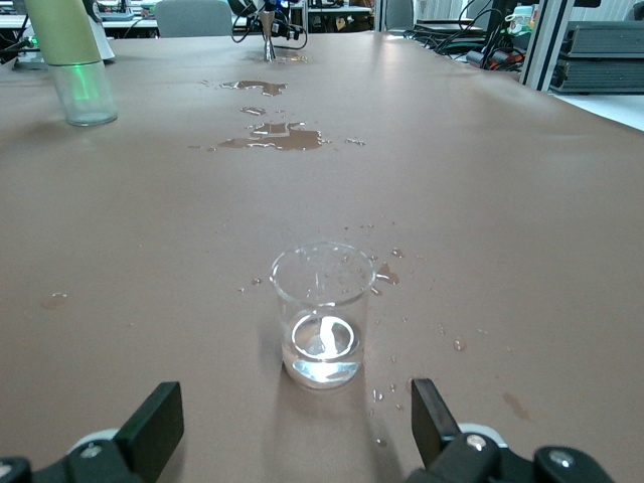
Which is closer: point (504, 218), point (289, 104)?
point (504, 218)

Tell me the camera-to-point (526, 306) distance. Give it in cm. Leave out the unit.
25.5

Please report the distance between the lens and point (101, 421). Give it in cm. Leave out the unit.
18.9

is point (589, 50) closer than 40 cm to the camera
Nope

